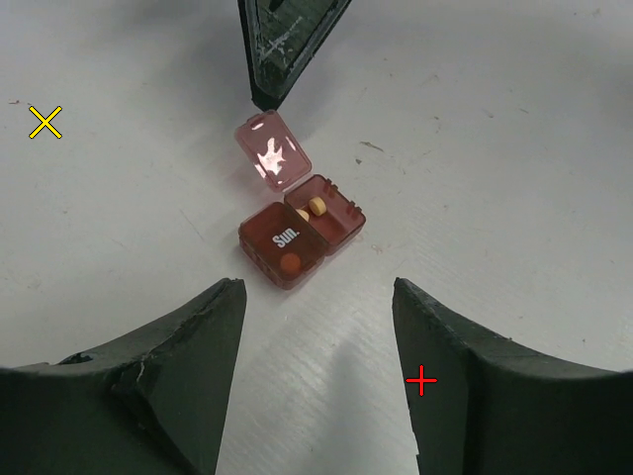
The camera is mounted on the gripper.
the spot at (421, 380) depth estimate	106 millimetres
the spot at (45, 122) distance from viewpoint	226 millimetres
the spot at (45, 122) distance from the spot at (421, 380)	249 millimetres
